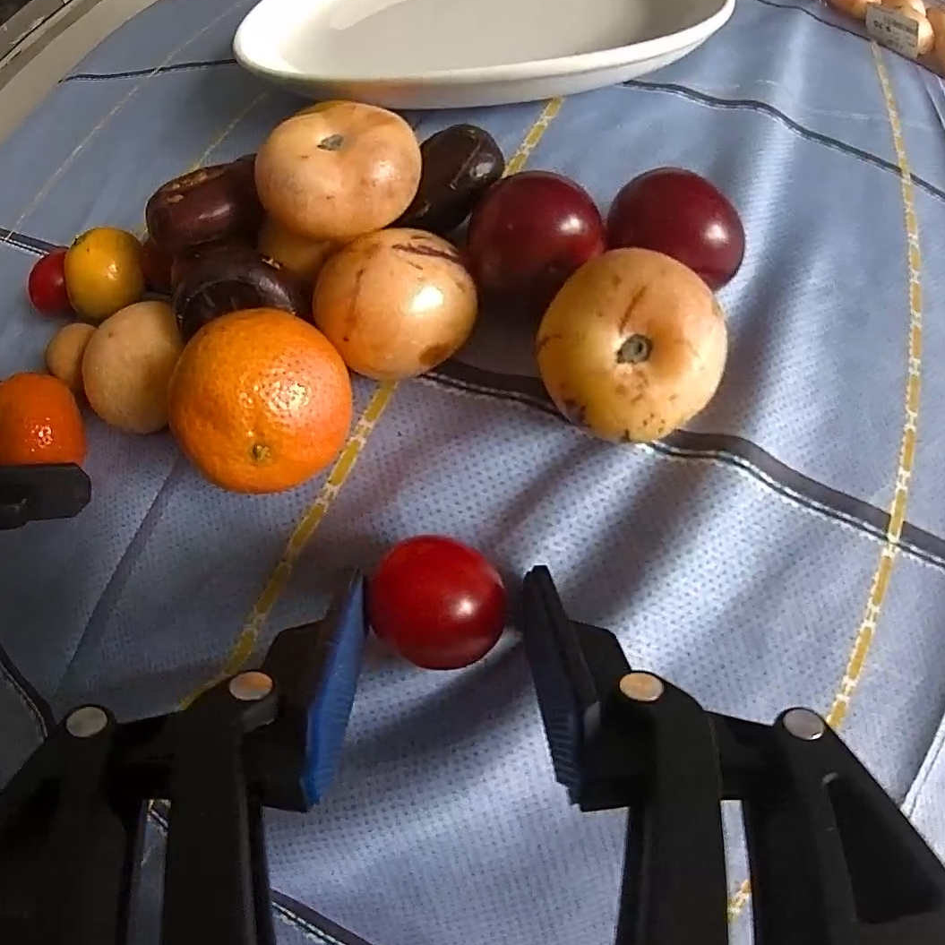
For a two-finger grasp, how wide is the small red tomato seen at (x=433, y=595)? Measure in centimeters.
2.9 centimeters

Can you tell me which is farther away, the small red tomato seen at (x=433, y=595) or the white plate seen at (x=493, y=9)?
the white plate

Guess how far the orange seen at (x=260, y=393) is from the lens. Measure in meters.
0.117 meters

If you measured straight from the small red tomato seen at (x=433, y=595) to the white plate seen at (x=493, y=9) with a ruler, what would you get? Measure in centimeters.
29.3 centimeters

